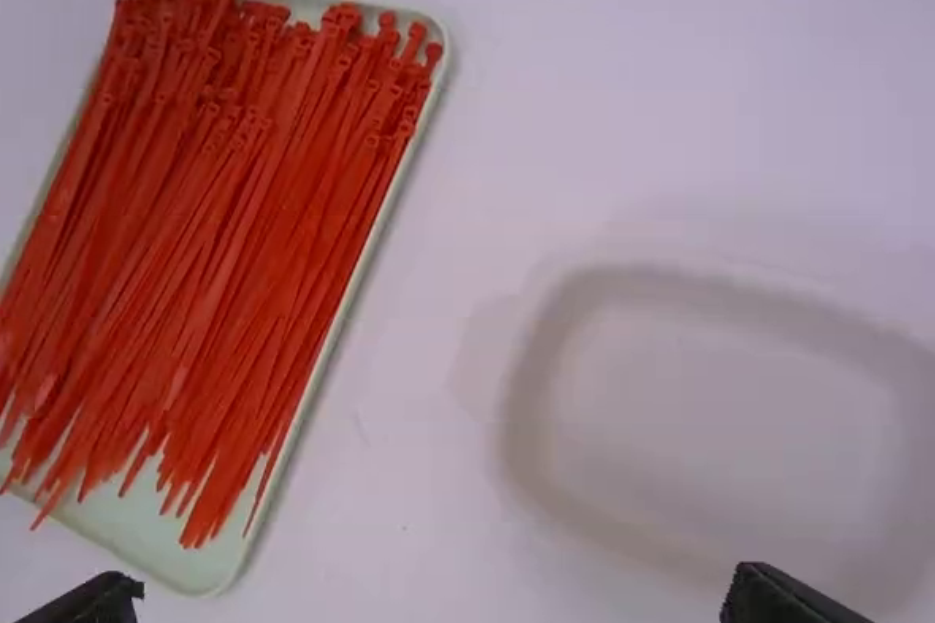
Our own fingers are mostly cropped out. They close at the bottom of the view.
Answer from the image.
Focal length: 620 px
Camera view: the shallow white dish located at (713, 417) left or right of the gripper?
Right, no doubt.
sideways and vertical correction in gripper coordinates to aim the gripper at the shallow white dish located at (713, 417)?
Move the gripper 14 cm to the right and 8 cm down.
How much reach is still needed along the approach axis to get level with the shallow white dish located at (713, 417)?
Looks like 19 cm.
